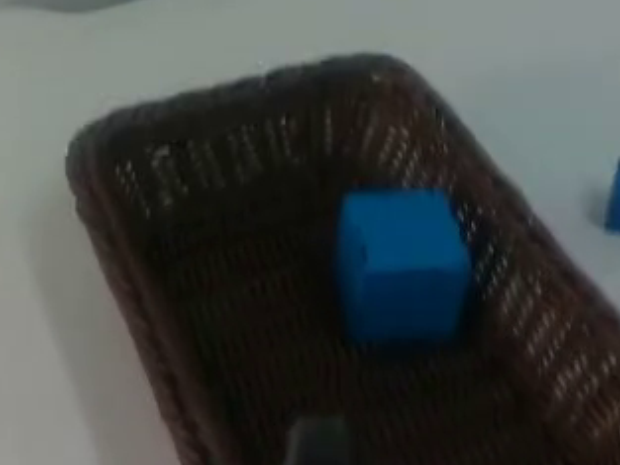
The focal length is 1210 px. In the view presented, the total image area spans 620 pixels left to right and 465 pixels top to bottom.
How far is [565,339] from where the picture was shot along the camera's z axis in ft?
1.749

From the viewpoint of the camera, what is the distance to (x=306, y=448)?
135mm

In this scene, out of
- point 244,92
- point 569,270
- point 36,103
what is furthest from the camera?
point 36,103

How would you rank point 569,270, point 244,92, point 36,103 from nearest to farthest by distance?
1. point 569,270
2. point 244,92
3. point 36,103

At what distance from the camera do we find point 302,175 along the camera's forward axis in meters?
0.648

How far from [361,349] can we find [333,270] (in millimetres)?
52

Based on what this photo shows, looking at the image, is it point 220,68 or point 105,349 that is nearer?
point 105,349

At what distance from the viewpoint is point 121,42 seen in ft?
2.495

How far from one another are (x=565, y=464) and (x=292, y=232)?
0.179m

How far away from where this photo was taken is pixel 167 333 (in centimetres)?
50.5

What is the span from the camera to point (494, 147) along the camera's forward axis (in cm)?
69.5

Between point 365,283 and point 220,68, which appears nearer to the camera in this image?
point 365,283

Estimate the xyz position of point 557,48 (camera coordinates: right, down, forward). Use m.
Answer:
(0.153, -0.115, 0.763)

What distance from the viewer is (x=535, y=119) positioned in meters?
0.713

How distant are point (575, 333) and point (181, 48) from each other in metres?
0.338

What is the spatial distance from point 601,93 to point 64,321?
13.67 inches

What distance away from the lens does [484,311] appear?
1.899 ft

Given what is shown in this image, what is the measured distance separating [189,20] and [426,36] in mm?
153

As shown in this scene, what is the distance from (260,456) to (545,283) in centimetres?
14.5

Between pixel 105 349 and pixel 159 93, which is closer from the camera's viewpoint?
pixel 105 349

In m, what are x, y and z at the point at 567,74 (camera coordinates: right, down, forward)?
(0.155, -0.096, 0.744)

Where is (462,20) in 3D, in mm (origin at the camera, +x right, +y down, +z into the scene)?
(98, -136, 782)

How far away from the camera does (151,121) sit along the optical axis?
0.601 m
